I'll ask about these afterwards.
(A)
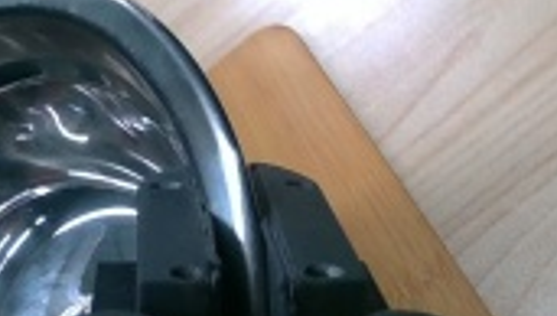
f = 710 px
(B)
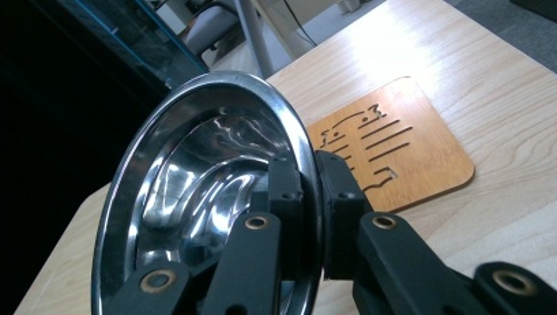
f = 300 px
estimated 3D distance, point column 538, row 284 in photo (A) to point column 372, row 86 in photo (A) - 8 centimetres
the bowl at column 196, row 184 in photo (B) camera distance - 16 centimetres
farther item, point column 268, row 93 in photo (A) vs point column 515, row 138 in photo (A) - Point column 268, row 93 in photo (A)
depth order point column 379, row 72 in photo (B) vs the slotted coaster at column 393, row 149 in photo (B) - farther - Point column 379, row 72 in photo (B)
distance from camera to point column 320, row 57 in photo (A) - 23 centimetres
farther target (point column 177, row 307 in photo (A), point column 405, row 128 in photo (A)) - Point column 405, row 128 in photo (A)
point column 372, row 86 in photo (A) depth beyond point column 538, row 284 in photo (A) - 5 centimetres
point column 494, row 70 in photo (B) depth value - 23 centimetres
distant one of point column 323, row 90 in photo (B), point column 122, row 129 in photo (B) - Point column 122, row 129 in photo (B)
